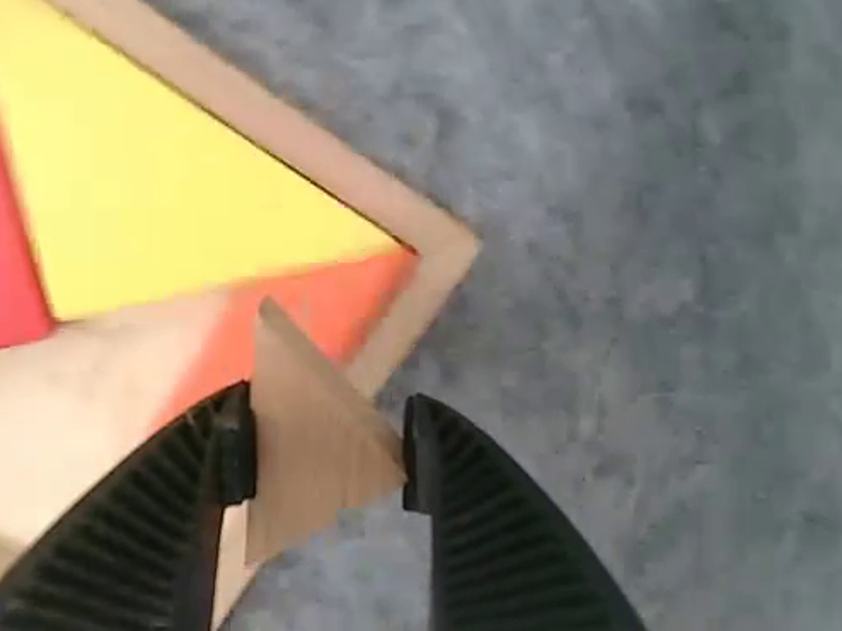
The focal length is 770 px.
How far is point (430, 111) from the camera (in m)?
0.16
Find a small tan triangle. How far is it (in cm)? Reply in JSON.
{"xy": [328, 447], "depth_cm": 11.7}
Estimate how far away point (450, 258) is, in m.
0.16
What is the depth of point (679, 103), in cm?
16.8
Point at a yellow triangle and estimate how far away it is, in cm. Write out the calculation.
Pixel: (150, 203)
Endpoints: (46, 288), (179, 94)
Apparent size = √((179 − 46)² + (288 − 94)²) = 235 px
Physical size ≈ 4.6 cm
Distance from the camera = focal length × physical size ÷ apparent size = 770 × 4.6 ÷ 235 = 15.1 cm
